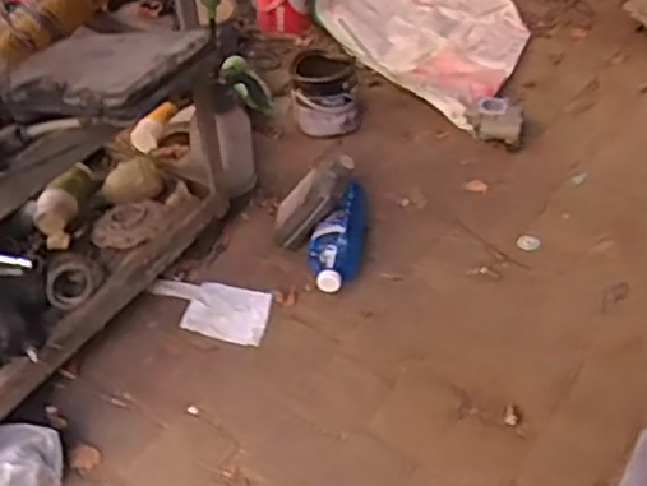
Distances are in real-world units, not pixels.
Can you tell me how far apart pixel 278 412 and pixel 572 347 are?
51.4cm

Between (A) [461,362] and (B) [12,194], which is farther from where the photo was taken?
(A) [461,362]

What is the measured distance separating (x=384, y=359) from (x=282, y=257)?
297mm

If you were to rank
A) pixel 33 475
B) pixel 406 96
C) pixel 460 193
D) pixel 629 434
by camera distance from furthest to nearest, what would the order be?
pixel 406 96 > pixel 460 193 > pixel 629 434 > pixel 33 475

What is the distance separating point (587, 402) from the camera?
1.207 m

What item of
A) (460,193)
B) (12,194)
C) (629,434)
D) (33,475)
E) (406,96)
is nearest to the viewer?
(12,194)

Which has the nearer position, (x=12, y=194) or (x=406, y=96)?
(x=12, y=194)

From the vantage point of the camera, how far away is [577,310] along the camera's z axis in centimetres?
133.5

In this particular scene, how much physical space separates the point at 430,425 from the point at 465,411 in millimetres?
65

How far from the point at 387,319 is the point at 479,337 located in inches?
6.26

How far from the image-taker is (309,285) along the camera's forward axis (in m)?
1.369

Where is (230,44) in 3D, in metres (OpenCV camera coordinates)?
(-0.218, -0.467, 1.803)

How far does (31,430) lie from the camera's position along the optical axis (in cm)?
110.0

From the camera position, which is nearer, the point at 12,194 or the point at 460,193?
the point at 12,194

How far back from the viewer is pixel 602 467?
1.112 m

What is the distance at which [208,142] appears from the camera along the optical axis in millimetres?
1284

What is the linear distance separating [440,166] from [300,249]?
1.275 feet

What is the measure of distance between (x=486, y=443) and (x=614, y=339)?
1.062 ft

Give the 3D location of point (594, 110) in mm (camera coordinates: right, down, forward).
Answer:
(632, -310, 1775)

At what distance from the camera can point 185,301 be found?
4.446 feet

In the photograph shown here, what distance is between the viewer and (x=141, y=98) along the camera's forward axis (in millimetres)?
930

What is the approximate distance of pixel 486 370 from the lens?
1.252 meters

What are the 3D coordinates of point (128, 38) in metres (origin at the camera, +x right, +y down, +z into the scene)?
(-0.270, -0.282, 1.066)
